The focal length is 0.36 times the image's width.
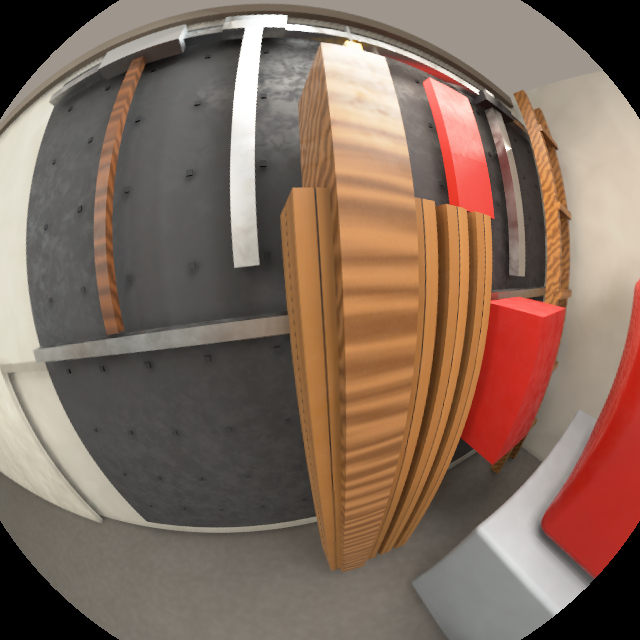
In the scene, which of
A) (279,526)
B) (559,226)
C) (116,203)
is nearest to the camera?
(116,203)

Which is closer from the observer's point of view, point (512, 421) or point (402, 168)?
point (402, 168)

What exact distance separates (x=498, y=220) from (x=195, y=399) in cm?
125.0

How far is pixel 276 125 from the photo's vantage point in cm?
42.0

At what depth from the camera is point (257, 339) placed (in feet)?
1.776

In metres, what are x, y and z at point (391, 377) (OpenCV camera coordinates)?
(0.112, 0.090, 0.336)

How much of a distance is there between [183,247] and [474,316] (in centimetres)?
66.2

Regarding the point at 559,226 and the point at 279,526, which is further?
the point at 279,526

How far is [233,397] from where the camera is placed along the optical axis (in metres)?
0.559

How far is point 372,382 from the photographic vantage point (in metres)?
0.328

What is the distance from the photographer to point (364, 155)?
0.804 feet

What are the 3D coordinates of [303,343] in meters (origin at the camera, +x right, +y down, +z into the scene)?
(-0.023, 0.033, 0.321)

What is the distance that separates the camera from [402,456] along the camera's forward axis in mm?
449

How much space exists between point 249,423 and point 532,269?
1462mm

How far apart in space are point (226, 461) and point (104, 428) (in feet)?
1.513

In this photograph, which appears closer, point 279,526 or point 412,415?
point 412,415

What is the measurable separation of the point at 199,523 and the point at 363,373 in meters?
1.128

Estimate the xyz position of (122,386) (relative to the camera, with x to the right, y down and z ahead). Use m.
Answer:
(-0.570, 0.192, 0.463)

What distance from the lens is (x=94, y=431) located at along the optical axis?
1.456ft

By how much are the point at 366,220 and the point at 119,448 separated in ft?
3.255

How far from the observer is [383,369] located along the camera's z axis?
32.8 cm

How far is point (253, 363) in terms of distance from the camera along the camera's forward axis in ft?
1.812

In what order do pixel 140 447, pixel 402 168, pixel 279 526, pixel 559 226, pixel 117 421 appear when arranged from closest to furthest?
1. pixel 402 168
2. pixel 117 421
3. pixel 140 447
4. pixel 559 226
5. pixel 279 526
